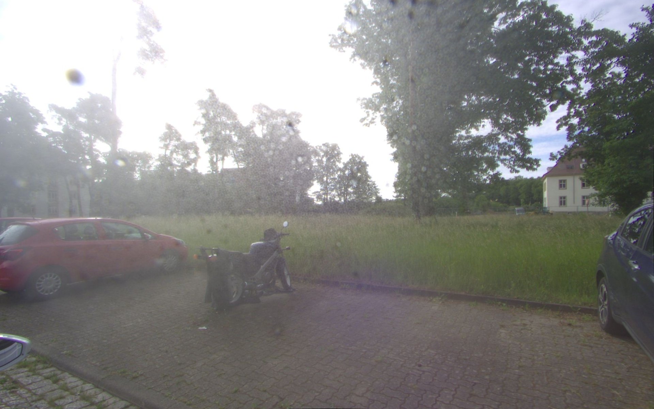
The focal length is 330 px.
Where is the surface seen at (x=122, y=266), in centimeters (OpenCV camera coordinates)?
(-455, 119, 742)

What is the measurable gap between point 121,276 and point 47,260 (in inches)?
87.3

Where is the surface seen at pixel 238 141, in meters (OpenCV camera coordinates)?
(-18.18, -13.65, 68.83)

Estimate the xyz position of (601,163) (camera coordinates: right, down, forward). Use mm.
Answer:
(32740, -5457, 39971)

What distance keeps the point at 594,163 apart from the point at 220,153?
183 feet

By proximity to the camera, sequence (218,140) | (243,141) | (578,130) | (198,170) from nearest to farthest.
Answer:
(578,130), (218,140), (243,141), (198,170)

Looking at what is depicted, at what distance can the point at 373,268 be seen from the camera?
22.6ft

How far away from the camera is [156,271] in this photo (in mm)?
8841

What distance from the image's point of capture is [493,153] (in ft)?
86.5

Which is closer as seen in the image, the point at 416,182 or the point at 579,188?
the point at 416,182

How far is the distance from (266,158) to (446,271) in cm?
5236

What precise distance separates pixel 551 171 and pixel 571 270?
89.7 m

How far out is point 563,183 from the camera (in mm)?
78076

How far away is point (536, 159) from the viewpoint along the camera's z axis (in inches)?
961

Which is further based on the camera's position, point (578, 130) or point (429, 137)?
point (578, 130)

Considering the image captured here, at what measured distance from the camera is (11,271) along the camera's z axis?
19.3ft

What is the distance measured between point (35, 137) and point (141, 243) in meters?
55.9

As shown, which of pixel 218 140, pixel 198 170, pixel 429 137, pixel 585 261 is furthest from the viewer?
pixel 198 170

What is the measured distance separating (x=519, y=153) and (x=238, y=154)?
45381mm

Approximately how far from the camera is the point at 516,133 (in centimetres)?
2483

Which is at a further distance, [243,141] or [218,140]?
[243,141]

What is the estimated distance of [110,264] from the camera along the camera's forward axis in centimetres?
722

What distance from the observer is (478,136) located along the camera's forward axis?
26420 millimetres
